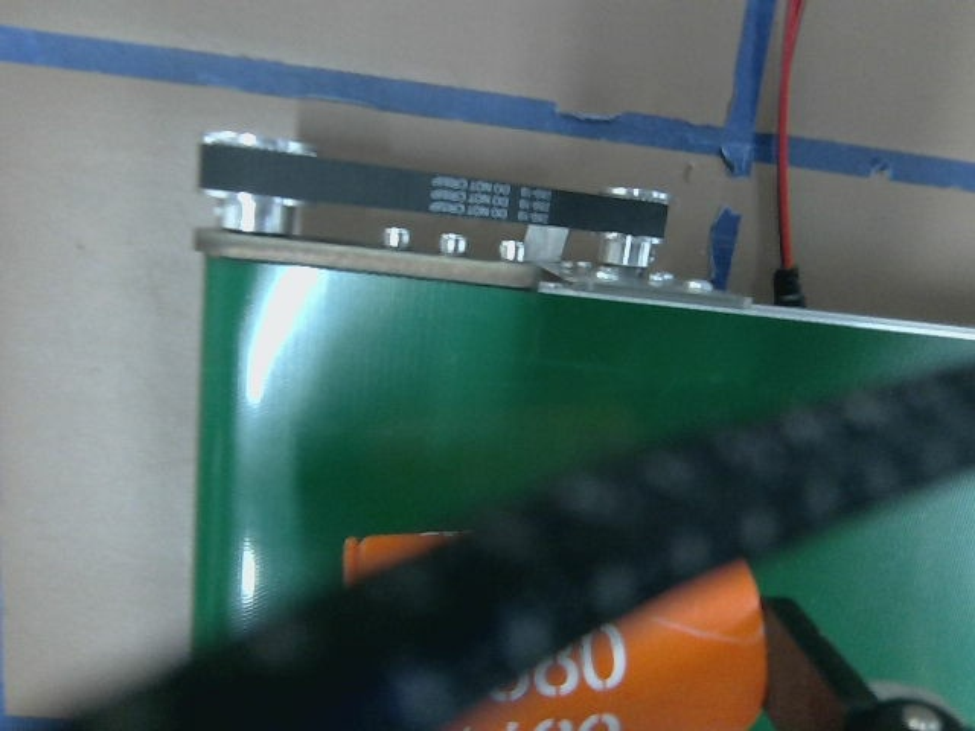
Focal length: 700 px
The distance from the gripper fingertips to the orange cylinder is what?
That's about 3.3 cm.
